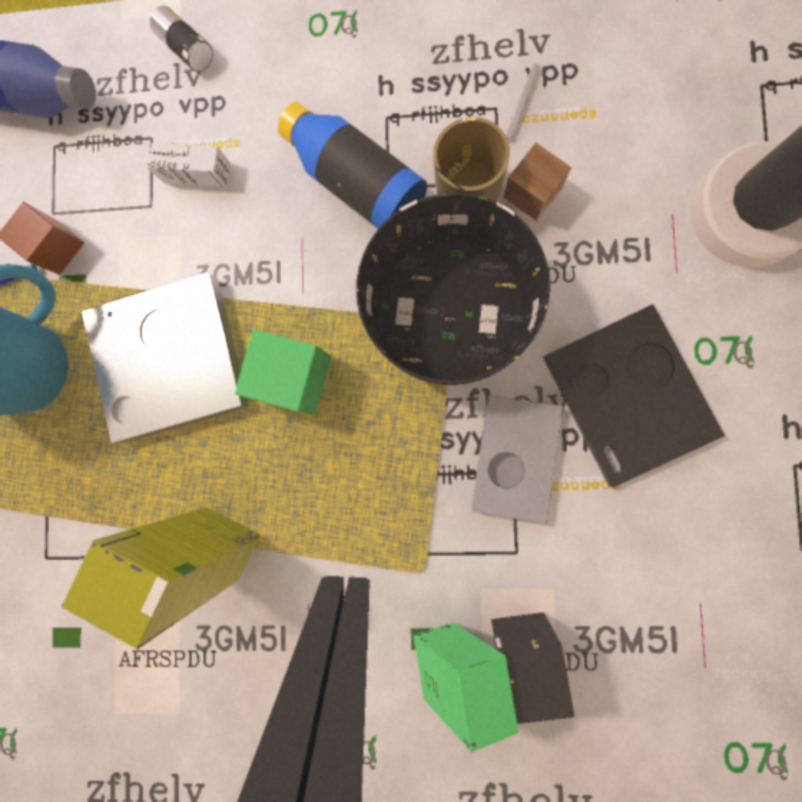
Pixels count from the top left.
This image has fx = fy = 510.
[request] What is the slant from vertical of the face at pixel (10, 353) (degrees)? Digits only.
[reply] 2
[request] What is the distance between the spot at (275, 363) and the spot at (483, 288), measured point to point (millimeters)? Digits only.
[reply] 174
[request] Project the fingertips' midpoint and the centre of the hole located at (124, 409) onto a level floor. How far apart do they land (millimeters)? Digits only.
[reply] 245
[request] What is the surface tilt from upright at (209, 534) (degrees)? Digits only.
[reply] 0
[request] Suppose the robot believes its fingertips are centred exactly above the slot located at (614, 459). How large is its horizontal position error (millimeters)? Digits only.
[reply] 150
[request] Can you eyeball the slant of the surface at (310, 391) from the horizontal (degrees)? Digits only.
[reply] 89
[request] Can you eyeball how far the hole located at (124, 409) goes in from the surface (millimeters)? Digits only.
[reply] 4
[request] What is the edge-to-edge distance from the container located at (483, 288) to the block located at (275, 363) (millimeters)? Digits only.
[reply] 38
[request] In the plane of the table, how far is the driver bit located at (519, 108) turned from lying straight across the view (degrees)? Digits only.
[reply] 69
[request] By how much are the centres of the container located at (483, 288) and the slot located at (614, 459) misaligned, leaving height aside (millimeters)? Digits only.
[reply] 172
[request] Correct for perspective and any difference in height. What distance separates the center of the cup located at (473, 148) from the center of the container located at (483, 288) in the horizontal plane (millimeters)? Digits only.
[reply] 100
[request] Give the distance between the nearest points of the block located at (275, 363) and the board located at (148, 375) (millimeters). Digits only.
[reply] 9
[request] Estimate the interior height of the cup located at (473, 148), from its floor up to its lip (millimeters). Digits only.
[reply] 50
